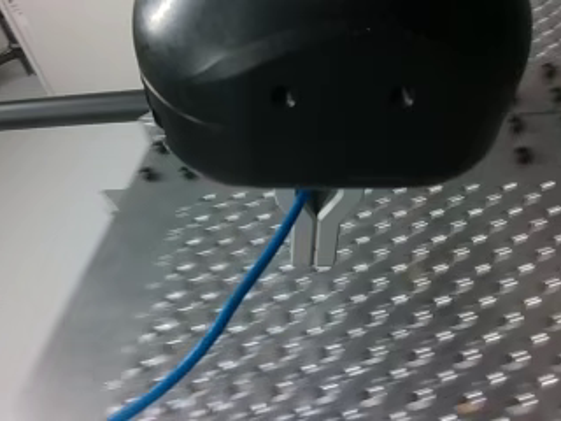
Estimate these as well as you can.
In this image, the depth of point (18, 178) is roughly 167.9 cm.
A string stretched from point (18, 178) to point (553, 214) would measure 170.1 cm.
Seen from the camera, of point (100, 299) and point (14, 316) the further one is point (14, 316).
